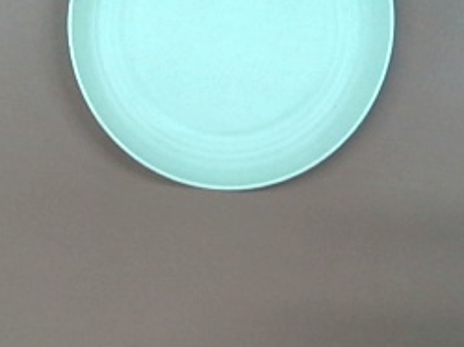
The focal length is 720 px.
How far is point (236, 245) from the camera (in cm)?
55.1
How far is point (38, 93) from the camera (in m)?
0.53
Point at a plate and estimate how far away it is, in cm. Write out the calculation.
Location: (229, 17)
Edge pixels: (69, 22), (392, 22)
Size in pixels = 392 - 69 = 323 px
Real size ≈ 22.4 cm
Depth = focal length * real size / size in pixels = 720 * 22.4 / 323 = 49.9 cm
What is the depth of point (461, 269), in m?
0.55
